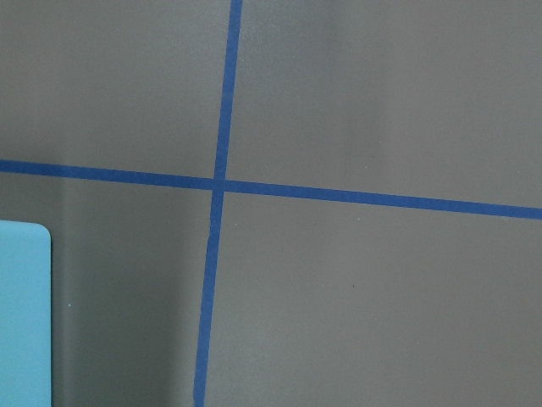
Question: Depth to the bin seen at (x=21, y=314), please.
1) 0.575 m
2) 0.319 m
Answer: 2) 0.319 m

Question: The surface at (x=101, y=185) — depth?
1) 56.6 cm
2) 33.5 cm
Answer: 2) 33.5 cm

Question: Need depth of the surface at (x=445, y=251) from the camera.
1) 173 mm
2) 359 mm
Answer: 2) 359 mm

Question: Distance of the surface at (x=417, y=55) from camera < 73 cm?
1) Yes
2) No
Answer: 1) Yes

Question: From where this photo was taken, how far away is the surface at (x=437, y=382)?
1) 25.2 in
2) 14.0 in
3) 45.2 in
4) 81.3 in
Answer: 2) 14.0 in

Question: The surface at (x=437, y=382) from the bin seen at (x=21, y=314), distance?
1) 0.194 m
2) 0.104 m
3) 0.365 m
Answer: 3) 0.365 m

